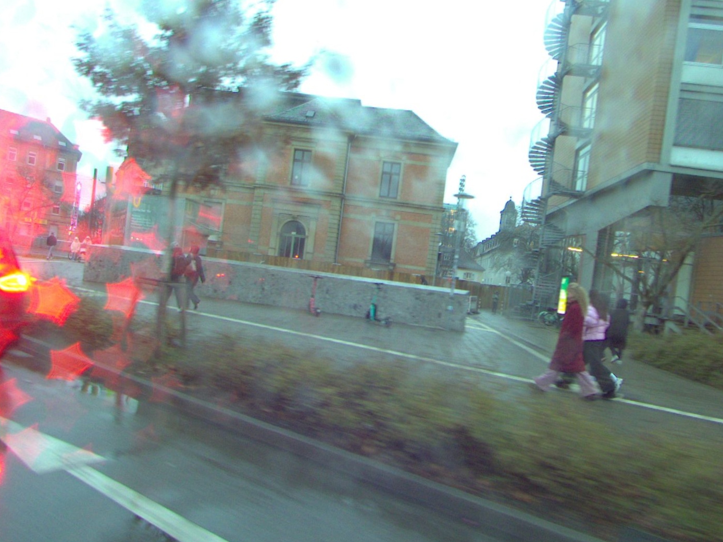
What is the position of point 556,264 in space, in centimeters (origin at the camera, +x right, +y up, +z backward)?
(1235, 42, -3253)

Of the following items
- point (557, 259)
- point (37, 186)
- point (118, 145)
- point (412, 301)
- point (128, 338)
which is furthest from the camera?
point (557, 259)

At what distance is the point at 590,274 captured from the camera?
2882cm

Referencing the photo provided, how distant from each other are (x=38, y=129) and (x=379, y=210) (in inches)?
977

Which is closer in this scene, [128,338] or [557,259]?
[128,338]

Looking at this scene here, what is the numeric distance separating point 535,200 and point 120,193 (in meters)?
22.6

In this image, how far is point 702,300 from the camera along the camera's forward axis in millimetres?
23718

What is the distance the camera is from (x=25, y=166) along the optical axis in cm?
1266

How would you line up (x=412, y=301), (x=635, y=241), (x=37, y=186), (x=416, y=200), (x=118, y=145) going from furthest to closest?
(x=416, y=200), (x=635, y=241), (x=412, y=301), (x=37, y=186), (x=118, y=145)

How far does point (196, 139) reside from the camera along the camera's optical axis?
657 centimetres

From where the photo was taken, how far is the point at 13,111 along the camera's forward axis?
12.3 metres

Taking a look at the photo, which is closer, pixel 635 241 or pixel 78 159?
pixel 78 159

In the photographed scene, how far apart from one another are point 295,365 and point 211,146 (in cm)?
300

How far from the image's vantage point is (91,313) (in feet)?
28.3

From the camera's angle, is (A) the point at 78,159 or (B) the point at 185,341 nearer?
(B) the point at 185,341

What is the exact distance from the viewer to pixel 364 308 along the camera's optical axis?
17309 millimetres

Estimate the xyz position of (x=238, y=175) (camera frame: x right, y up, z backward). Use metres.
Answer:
(-1.75, 1.31, -7.40)

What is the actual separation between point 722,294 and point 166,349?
24104 millimetres

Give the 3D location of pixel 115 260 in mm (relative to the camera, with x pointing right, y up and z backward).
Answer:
(-9248, 379, -19443)

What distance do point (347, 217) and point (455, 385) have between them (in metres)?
31.1

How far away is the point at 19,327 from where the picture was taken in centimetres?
577

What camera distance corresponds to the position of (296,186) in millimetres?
35609

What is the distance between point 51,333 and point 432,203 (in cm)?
2952
